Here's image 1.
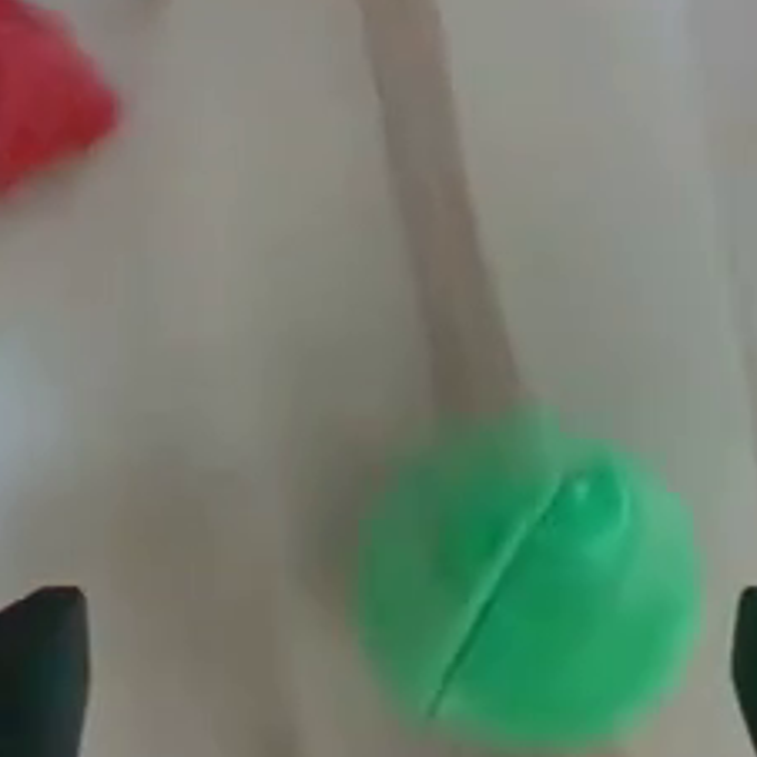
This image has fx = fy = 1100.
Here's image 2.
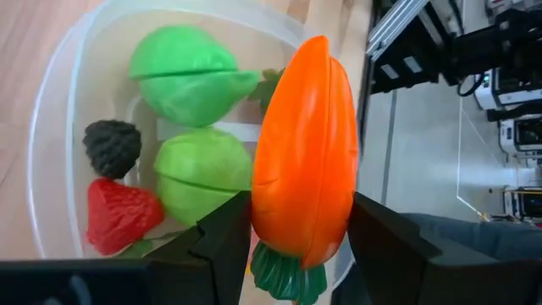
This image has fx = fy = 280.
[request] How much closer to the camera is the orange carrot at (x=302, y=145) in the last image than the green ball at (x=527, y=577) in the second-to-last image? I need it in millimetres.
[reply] 70 millimetres.
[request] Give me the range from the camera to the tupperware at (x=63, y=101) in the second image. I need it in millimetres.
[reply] 139 millimetres.
